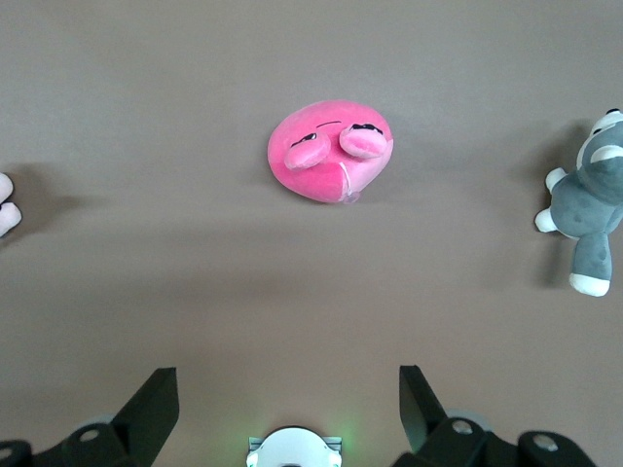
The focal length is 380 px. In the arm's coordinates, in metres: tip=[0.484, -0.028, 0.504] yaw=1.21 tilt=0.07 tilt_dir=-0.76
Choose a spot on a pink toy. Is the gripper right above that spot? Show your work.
Pink toy: at (331, 150)
Where the gripper would land: (312, 217)
Offset right in the image ≈ 0.030 m
Offset up in the image ≈ 0.108 m
Image right, in the arm's axes = (cos(yaw), sin(yaw)) = (cos(1.21), sin(1.21)) = (0.353, 0.936)
Image up, in the arm's axes = (-sin(yaw), cos(yaw)) = (-0.936, 0.353)
Move = offset right * image right + offset up * image up = 0.030 * (0.353, 0.936) + 0.108 * (-0.936, 0.353) = (-0.090, 0.066) m
New position = tip + move = (0.484, -0.028) + (-0.090, 0.066) = (0.394, 0.038) m
Length of the move = sqrt((-0.090)^2 + 0.066^2) = 0.112 m
Lined up (within 0.02 m)? 0.112 >= 0.02, so no
